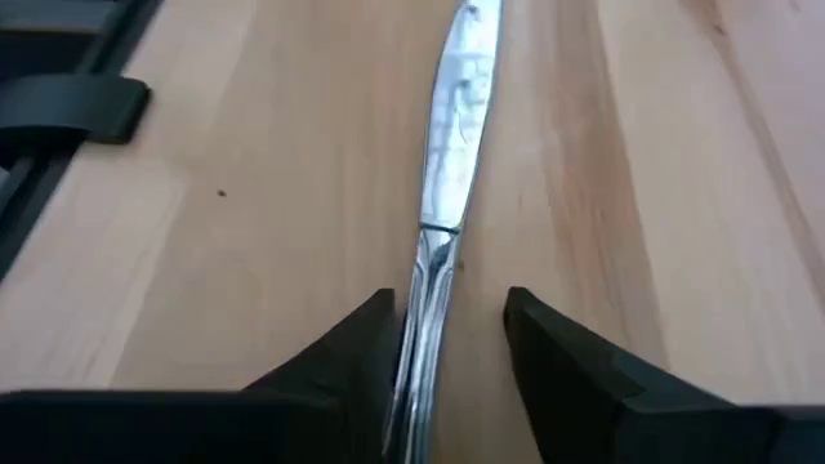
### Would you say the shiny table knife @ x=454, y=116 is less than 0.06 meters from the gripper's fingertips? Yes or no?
Yes.

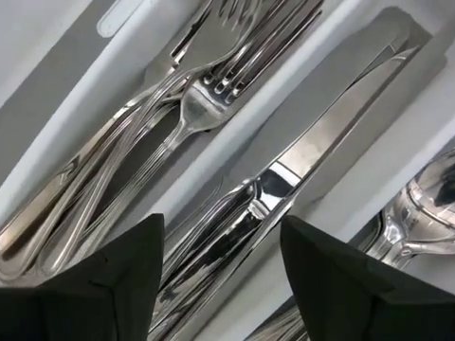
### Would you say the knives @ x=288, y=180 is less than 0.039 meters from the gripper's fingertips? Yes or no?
No.

